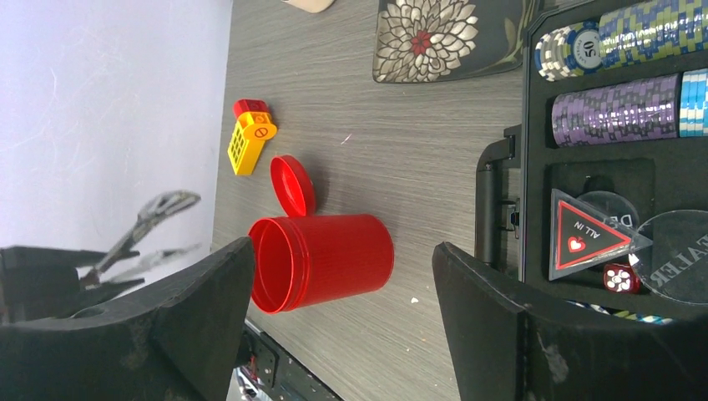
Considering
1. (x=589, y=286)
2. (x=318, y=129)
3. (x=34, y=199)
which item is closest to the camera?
(x=589, y=286)

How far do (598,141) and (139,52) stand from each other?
847 mm

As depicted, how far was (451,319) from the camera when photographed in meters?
0.12

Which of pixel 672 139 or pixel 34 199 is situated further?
pixel 34 199

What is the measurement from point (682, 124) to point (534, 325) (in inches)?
9.09

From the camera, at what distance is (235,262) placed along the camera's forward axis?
0.12 m

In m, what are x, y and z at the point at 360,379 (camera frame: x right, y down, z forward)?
(0.015, 0.244, 0.503)

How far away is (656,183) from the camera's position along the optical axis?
232 millimetres

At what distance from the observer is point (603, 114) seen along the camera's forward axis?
239 millimetres

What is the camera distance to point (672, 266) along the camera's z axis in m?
0.22

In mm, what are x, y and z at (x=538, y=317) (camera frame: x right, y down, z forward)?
(37, 22, 70)

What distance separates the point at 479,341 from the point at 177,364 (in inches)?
2.99

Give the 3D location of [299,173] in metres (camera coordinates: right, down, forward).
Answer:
(-0.073, -0.046, 0.525)

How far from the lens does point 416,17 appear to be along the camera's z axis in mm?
423

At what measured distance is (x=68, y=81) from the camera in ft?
2.26

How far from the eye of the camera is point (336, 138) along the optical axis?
1.772 ft

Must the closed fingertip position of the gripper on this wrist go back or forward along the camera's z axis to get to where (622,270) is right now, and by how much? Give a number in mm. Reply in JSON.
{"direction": "forward", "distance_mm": 94}

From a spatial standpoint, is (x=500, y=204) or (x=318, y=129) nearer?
(x=500, y=204)

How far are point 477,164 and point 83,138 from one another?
2.506 ft

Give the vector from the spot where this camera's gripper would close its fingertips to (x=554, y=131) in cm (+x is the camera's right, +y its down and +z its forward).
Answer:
(15.4, -7.2, 11.4)

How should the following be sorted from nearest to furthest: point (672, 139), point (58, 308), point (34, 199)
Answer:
point (672, 139), point (58, 308), point (34, 199)

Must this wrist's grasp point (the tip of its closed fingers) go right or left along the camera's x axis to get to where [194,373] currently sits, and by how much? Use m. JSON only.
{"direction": "left", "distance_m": 0.037}

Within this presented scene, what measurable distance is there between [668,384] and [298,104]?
610 mm

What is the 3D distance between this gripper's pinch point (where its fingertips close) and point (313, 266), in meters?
0.23

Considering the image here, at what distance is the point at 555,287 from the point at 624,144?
11.5 cm

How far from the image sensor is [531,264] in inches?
11.42

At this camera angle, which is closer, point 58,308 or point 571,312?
point 571,312
